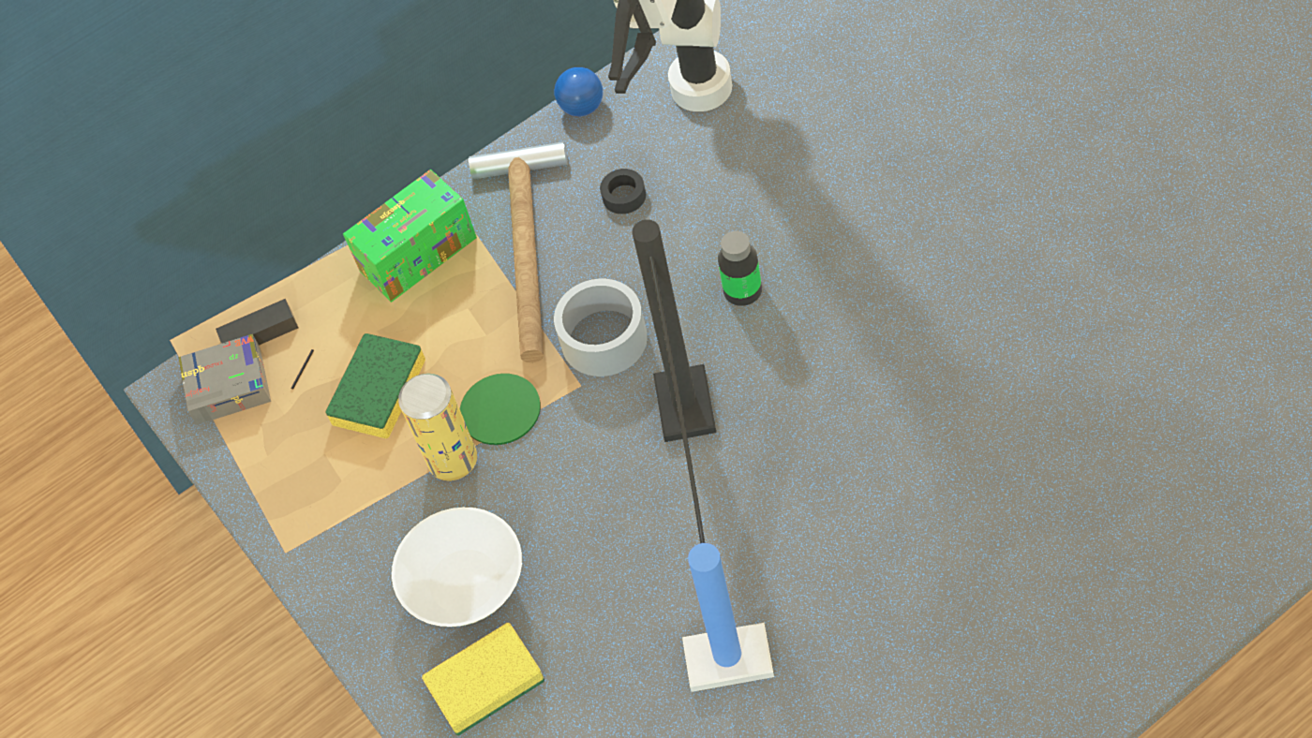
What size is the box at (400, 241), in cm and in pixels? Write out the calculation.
Actual size ≈ 13.8 cm
Endpoints: (360, 272), (460, 198)
Size in pixels = √((460 − 360)² + (272 − 198)²) = 124 px
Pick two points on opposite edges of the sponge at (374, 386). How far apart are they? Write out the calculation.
Actual size ≈ 11.1 cm
Endpoints: (354, 430), (396, 340)
Size in pixels = √((396 − 354)² + (430 − 340)²) = 99 px
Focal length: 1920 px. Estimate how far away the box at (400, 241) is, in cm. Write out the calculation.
Distance = focal length × actual size ÷ size in pixels = 1920 × 13.8 ÷ 124 = 213.7 cm
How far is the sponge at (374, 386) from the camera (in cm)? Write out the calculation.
Distance = focal length × actual size ÷ size in pixels = 1920 × 11.1 ÷ 99 = 215.3 cm
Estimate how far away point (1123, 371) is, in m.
1.964
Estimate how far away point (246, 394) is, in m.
2.058
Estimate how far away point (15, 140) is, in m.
2.262
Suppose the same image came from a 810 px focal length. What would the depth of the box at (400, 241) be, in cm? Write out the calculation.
Distance = focal length × actual size ÷ size in pixels = 810 × 13.8 ÷ 124 = 90.1 cm
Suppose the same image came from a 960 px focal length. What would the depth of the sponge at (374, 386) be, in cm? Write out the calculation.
Distance = focal length × actual size ÷ size in pixels = 960 × 11.1 ÷ 99 = 107.6 cm
